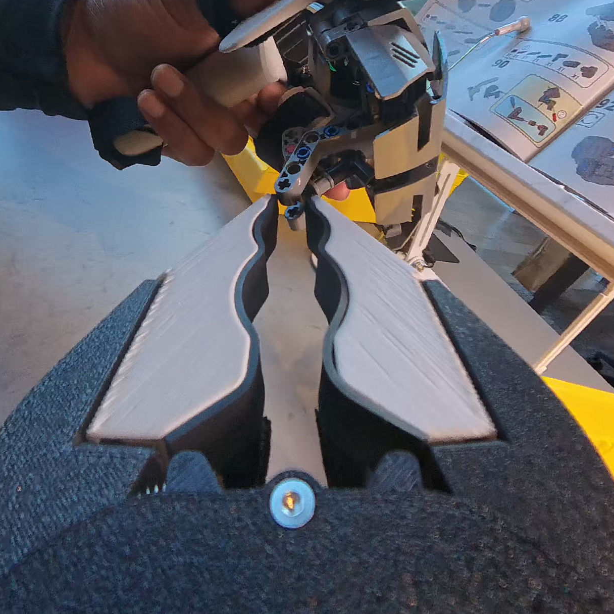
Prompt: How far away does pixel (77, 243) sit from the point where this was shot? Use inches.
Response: 10.6 inches

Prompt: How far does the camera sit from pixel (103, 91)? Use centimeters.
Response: 19.2 centimeters

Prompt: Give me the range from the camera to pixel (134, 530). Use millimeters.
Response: 54 millimeters

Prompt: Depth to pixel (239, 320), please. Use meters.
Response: 0.085 meters

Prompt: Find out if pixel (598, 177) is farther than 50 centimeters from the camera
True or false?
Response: false

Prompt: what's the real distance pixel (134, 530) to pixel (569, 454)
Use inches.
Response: 2.4 inches

